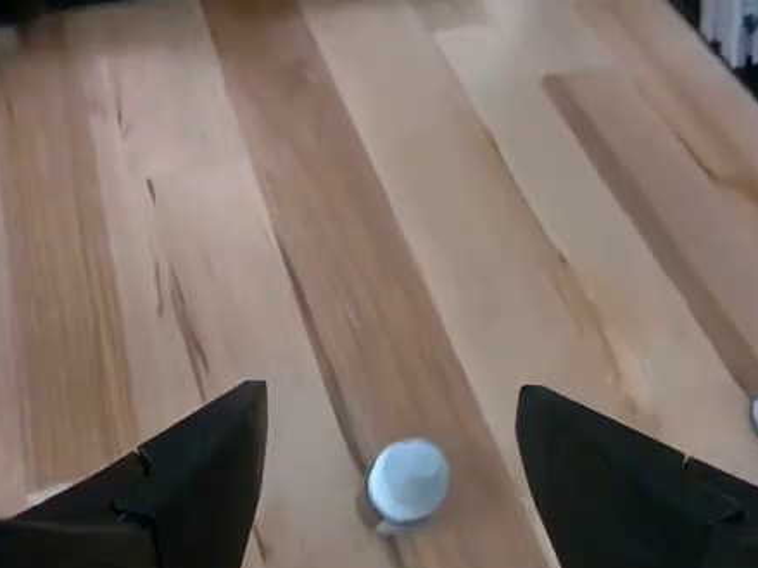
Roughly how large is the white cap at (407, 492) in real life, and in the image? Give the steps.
Actual size ≈ 1.9 cm
Edge pixels: (407, 441), (407, 522)
Size in pixels = 522 - 441 = 81 px
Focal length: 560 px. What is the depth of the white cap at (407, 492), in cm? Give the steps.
Depth = focal length * actual size / size in pixels = 560 * 1.9 / 81 = 13.1 cm
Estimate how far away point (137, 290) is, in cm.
18.3
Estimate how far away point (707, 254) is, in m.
0.208
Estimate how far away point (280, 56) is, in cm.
23.9
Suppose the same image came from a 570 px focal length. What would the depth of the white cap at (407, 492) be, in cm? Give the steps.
Depth = focal length * actual size / size in pixels = 570 * 1.9 / 81 = 13.4 cm
